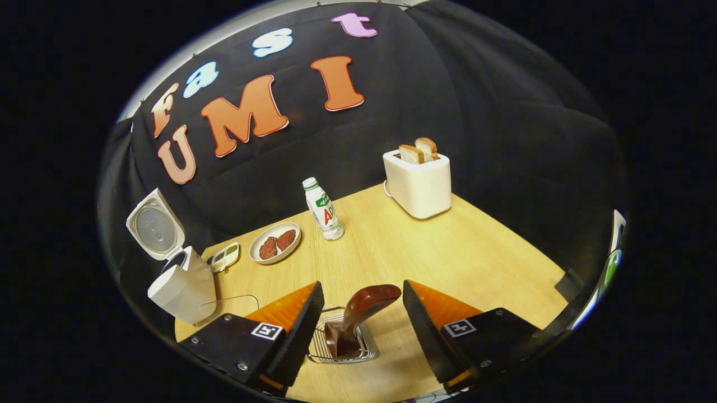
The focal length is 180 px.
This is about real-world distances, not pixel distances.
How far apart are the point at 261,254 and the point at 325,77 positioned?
0.794m

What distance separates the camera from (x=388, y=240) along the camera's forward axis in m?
0.431

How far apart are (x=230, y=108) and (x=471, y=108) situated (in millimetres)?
1070

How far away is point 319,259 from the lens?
0.441m

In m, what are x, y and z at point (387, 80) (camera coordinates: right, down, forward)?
(0.116, -0.607, 0.597)

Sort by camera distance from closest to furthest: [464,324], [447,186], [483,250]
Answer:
[464,324]
[483,250]
[447,186]

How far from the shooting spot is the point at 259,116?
1.840 feet

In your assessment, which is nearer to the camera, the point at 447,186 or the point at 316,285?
the point at 316,285

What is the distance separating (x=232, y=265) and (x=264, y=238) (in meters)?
0.185

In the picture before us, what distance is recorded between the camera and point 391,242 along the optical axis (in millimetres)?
423

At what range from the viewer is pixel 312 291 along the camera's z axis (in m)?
0.120

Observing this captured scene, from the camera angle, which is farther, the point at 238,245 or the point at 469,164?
the point at 469,164

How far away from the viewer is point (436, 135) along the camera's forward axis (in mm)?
746

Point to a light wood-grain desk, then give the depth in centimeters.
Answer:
[447,252], 33.5 centimeters

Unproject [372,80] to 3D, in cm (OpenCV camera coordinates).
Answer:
(5.0, -59.6, 58.7)

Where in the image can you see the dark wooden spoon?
(358,319)

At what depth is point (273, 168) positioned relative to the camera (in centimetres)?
68.6

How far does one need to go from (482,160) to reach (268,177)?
0.994 m

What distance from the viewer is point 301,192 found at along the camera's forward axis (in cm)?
76.6
